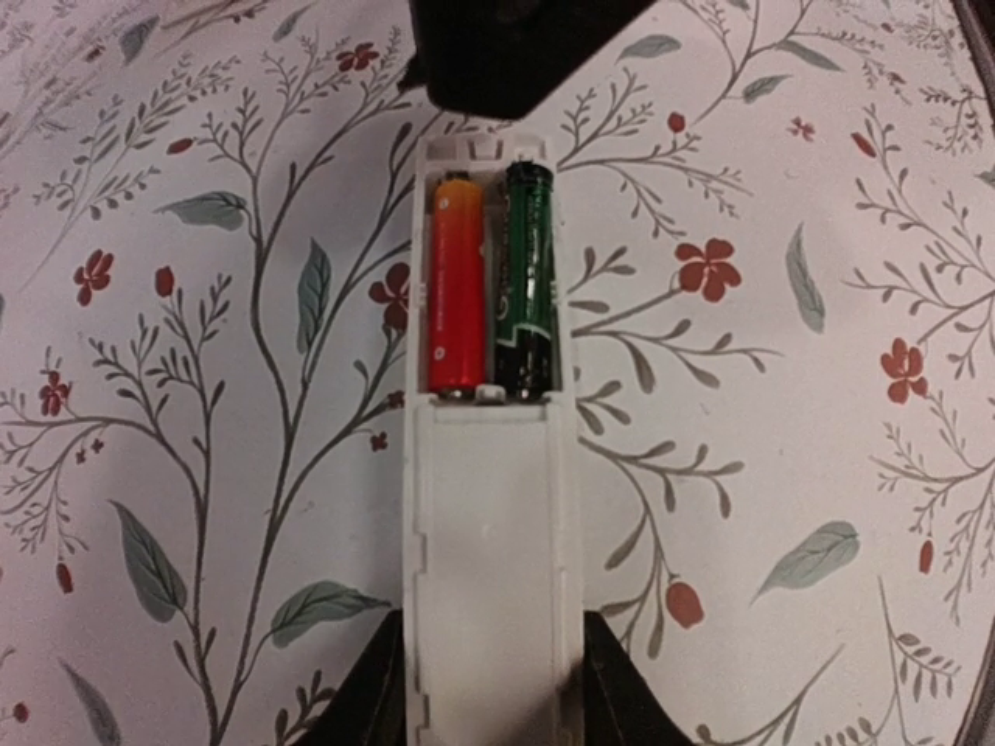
Counting only the direction the gripper points, the red-orange battery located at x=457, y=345 is ahead of the jaw tips by 21mm.
Centering the tool tip on the red-orange battery calls for a sideways translation of 6mm left.
